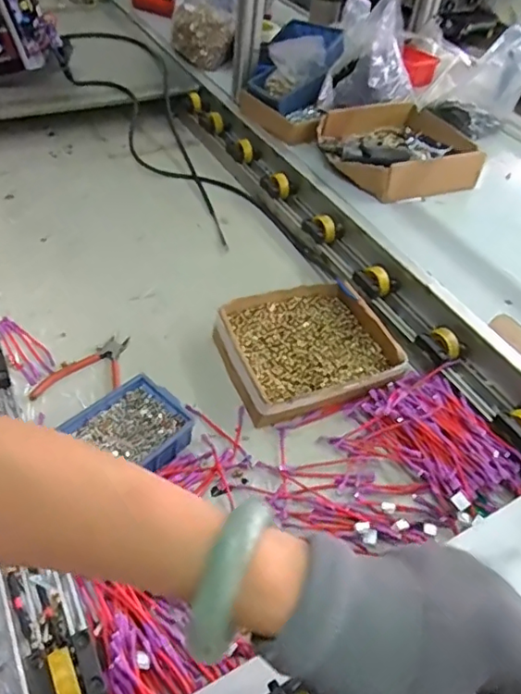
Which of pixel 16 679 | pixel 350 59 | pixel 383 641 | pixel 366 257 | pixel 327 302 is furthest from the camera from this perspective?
pixel 350 59

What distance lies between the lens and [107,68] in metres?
1.178

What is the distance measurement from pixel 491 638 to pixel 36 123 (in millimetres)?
1227

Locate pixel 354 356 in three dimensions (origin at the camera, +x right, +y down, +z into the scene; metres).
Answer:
(0.128, 0.013, 0.776)

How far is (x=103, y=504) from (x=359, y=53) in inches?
40.55

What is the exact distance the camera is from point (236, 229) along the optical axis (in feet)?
3.303

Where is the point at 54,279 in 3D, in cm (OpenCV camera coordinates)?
(-32.0, -10.4, 87.5)

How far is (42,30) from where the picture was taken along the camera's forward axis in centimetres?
112.9

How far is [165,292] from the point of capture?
0.853 meters

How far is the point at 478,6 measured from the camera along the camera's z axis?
1756mm

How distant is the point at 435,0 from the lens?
3.937ft

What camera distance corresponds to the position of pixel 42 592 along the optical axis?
526mm

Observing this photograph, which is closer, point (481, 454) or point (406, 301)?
point (481, 454)

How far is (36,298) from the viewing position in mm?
846

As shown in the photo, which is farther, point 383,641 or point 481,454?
point 481,454

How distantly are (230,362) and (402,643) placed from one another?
0.549 m

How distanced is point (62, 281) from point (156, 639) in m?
0.546

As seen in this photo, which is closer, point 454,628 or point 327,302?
point 454,628

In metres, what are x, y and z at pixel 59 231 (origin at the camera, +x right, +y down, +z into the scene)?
(-0.339, -0.194, 0.947)

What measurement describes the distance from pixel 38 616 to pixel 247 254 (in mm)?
622

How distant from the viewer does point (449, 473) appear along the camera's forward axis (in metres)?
0.663

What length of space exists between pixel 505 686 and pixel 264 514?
0.112 m

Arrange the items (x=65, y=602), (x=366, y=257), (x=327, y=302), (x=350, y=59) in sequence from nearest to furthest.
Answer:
(x=65, y=602) → (x=327, y=302) → (x=366, y=257) → (x=350, y=59)
